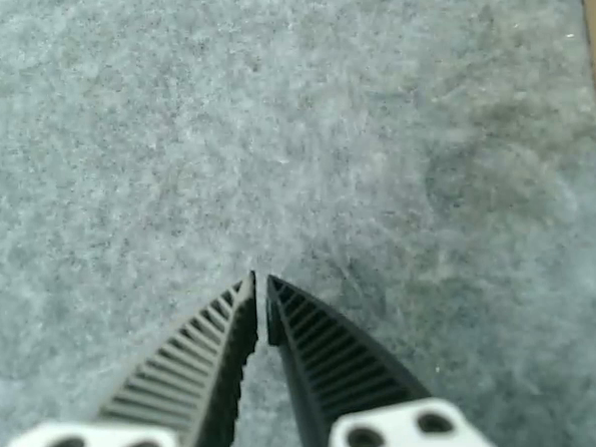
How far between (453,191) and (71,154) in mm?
144

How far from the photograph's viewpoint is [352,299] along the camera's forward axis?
5.97 inches

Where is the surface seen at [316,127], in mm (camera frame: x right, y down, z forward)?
(7, -36, 169)

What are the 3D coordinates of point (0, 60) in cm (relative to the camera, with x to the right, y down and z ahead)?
(-12.6, -6.9, 19.3)

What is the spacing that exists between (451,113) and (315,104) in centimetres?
5.1

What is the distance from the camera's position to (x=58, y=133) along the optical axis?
7.08 inches

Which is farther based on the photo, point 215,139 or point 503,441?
point 215,139

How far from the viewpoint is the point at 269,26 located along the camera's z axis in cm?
18.4

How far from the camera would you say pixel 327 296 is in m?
0.153

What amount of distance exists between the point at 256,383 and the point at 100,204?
0.286 feet

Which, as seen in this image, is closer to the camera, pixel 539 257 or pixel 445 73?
pixel 539 257

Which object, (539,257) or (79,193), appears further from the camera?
(79,193)

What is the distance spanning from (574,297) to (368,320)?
6.6 centimetres

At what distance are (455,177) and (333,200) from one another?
0.044 meters

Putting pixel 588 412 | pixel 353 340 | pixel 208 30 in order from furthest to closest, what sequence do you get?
pixel 208 30
pixel 588 412
pixel 353 340

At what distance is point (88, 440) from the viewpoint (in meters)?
0.070

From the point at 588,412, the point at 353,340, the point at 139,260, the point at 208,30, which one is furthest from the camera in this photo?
the point at 208,30

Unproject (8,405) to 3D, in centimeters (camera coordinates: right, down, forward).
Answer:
(-9.8, 6.2, 15.5)

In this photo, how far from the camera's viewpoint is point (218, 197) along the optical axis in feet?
0.545

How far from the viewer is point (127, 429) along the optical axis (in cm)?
7.2

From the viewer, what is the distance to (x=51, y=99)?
18.4cm

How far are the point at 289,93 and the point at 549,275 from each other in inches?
4.40

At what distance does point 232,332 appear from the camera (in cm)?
10.2
